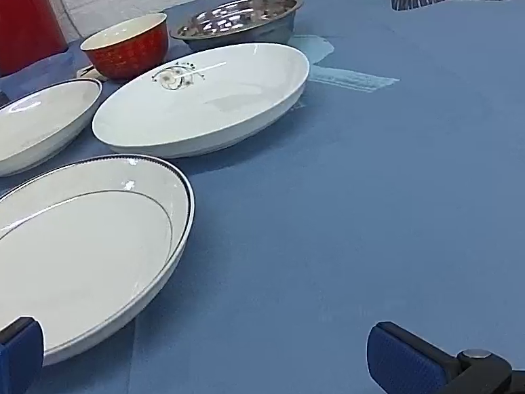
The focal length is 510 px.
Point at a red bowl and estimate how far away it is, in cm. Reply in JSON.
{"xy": [133, 46], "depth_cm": 53.0}
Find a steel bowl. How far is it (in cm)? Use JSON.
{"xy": [273, 22], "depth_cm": 46.2}
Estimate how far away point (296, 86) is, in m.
0.35
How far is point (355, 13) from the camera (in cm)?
56.5
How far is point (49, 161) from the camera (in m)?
0.45
